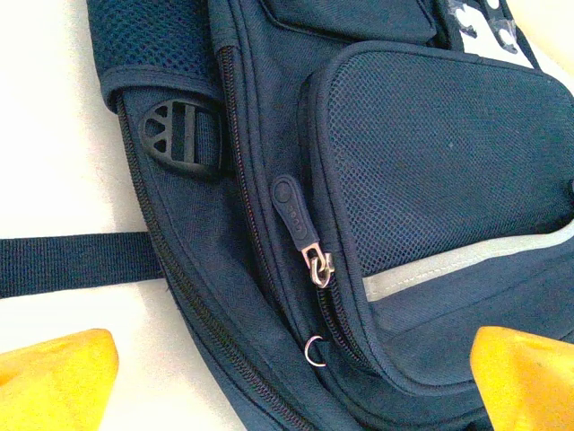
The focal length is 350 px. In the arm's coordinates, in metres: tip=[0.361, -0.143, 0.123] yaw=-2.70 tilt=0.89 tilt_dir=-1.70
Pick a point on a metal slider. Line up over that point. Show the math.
Metal slider: pixel (317, 268)
Going straight down, the gripper lands at: (216, 336)
Gap right in the picture ≈ 0.026 m
Gap up in the picture ≈ 0.025 m
Picture right, in the arm's axes = (cos(yaw), sin(yaw)) = (cos(-2.70), sin(-2.70)) = (-0.904, -0.427)
Picture up, in the arm's axes = (-sin(yaw), cos(yaw)) = (0.427, -0.904)
Move = gap right · picture right + gap up · picture up = 0.026 · (-0.904, -0.427) + 0.025 · (0.427, -0.904) = (-0.013, -0.034) m
Goal = tip + move = (0.361, -0.143) + (-0.013, -0.034) = (0.348, -0.177) m
Length of the move = √((-0.013)² + (-0.034)²) = 0.036 m
Already lined up (within 0.02 m)? 0.036 ≥ 0.02, so no
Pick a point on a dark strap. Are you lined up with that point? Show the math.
Dark strap: pixel (72, 263)
Going straight down, the gripper lands at: (216, 336)
Gap right in the picture ≈ -0.051 m
Gap up in the picture ≈ 0.031 m
Picture right, in the arm's axes = (cos(yaw), sin(yaw)) = (cos(-2.70), sin(-2.70)) = (-0.904, -0.427)
Picture up, in the arm's axes = (-sin(yaw), cos(yaw)) = (0.427, -0.904)
Move = gap right · picture right + gap up · picture up = -0.051 · (-0.904, -0.427) + 0.031 · (0.427, -0.904) = (0.059, -0.006) m
Goal = tip + move = (0.361, -0.143) + (0.059, -0.006) = (0.420, -0.149) m
Length of the move = √(0.059² + (-0.006)²) = 0.059 m
Lined up (within 0.02 m)? 0.059 ≥ 0.02, so no
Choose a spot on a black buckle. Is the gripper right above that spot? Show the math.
Black buckle: pixel (180, 135)
Going straight down, the gripper lands at: (216, 336)
Gap right in the picture ≈ -0.020 m
Gap up in the picture ≈ 0.081 m
Picture right, in the arm's axes = (cos(yaw), sin(yaw)) = (cos(-2.70), sin(-2.70)) = (-0.904, -0.427)
Picture up, in the arm's axes = (-sin(yaw), cos(yaw)) = (0.427, -0.904)
Move = gap right · picture right + gap up · picture up = -0.020 · (-0.904, -0.427) + 0.081 · (0.427, -0.904) = (0.053, -0.065) m
Goal = tip + move = (0.361, -0.143) + (0.053, -0.065) = (0.414, -0.208) m
Length of the move = √(0.053² + (-0.065)²) = 0.084 m
Lined up (within 0.02 m)? 0.084 ≥ 0.02, so no
